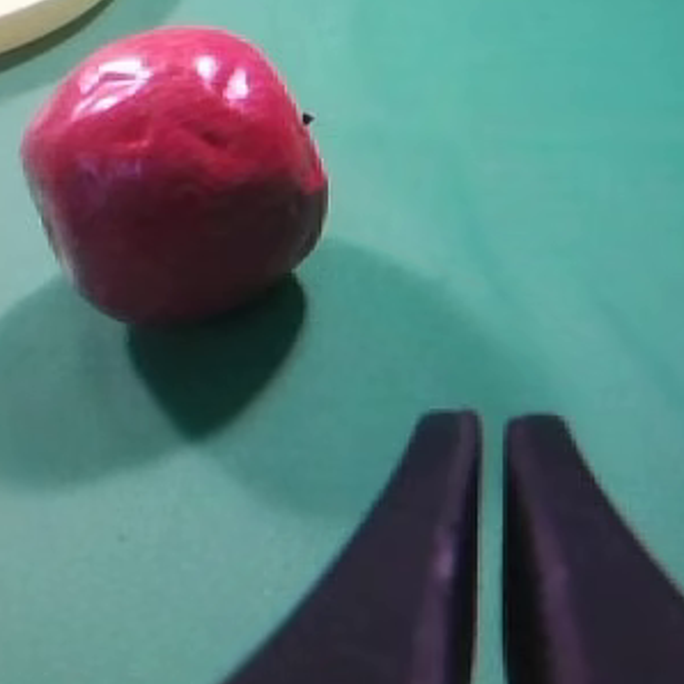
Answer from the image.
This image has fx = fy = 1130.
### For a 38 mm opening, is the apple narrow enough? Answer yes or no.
No

